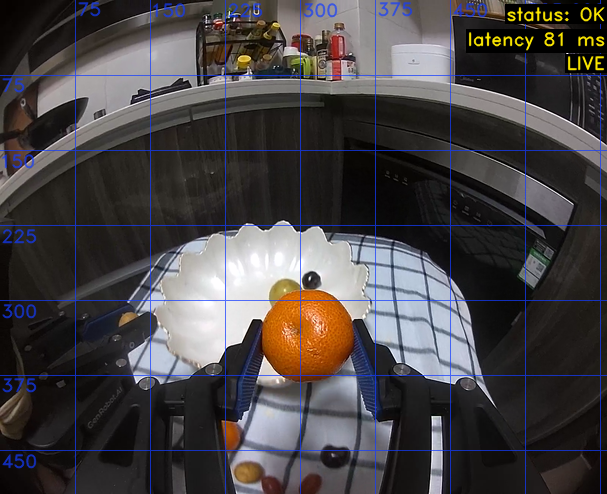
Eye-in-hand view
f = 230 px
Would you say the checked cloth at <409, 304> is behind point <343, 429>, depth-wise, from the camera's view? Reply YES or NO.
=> YES.
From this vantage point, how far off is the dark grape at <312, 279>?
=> 349 mm.
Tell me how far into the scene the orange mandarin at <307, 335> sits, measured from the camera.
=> 95 mm.
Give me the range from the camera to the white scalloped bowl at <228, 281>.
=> 372 mm.
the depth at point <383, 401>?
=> 61 mm.
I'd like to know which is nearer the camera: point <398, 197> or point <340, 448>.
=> Point <340, 448>.
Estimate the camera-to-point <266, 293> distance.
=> 360 mm.
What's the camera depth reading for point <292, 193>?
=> 666 mm.
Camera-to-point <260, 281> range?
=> 382 mm.
